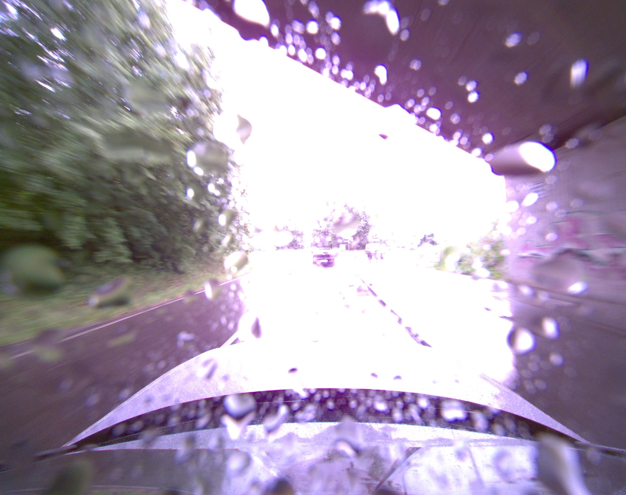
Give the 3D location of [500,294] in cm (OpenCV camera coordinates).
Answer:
(484, 126, 620)

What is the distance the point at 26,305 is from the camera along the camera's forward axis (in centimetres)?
574

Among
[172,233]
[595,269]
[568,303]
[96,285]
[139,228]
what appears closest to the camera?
[568,303]

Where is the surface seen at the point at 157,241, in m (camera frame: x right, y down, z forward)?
(-7.26, -0.22, 10.65)

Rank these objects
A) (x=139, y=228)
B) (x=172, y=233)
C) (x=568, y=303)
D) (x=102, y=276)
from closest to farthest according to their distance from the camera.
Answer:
1. (x=568, y=303)
2. (x=102, y=276)
3. (x=139, y=228)
4. (x=172, y=233)

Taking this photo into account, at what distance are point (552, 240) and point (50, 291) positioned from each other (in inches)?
549

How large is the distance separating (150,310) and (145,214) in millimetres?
4493

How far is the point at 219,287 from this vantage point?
1010 cm

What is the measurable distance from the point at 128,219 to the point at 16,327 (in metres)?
4.56

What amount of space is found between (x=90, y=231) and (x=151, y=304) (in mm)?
3013

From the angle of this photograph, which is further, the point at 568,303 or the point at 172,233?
the point at 172,233

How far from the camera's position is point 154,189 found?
29.1 feet

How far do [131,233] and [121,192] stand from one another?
5.72 feet

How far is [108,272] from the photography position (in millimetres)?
8635

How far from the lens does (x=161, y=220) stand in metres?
11.4

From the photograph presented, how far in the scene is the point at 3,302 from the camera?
5.59 m

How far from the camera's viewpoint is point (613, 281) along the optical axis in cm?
512

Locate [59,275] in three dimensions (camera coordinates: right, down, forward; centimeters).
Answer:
(-794, 89, 720)

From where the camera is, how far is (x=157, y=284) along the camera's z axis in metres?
9.89

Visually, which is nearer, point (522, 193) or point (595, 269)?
point (595, 269)

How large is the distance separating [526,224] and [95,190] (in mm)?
13567

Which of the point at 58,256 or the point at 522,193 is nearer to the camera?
the point at 522,193

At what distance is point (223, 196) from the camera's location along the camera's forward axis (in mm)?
10177
